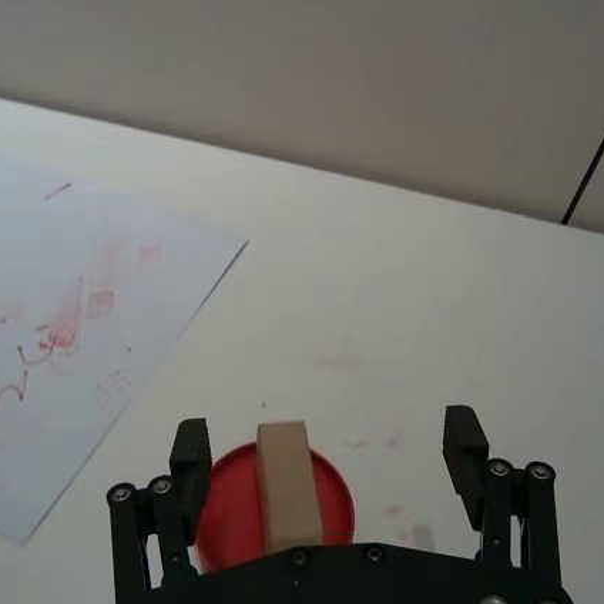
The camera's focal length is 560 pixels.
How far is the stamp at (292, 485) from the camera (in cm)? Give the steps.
Real span ≈ 1.8 cm
Opposite edges: (262, 489), (315, 483)
Span in the image = sqrt((315 - 262)^2 + (489 - 483)^2) = 53 px
Distance = focal length * real span / span in the image = 560 * 1.8 / 53 = 19.0 cm
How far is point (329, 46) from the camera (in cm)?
38.7
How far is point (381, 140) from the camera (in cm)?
43.2
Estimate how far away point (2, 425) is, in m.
0.249
